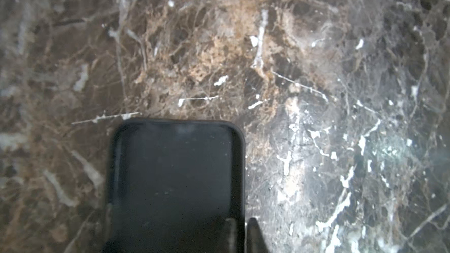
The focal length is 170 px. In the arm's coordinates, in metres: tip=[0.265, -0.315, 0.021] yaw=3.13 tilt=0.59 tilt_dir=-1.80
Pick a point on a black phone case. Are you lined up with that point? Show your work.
Black phone case: pixel (176, 173)
Spot straight below the gripper: (237, 220)
Gap right in the picture ≈ -0.037 m
Gap up in the picture ≈ 0.027 m
Picture right, in the arm's axes = (cos(yaw), sin(yaw)) = (cos(3.13), sin(3.13)) = (-1.000, 0.012)
Picture up, in the arm's axes = (-sin(yaw), cos(yaw)) = (-0.012, -1.000)
Move = gap right × picture right + gap up × picture up = -0.037 × (-1.000, 0.012) + 0.027 × (-0.012, -1.000) = (0.037, -0.027) m
New position = tip + move = (0.265, -0.315) + (0.037, -0.027) = (0.302, -0.342) m
Distance to move = √(0.037² + (-0.027)²) = 0.046 m
Lined up (within 0.02 m)? 0.046 ≥ 0.02, so no
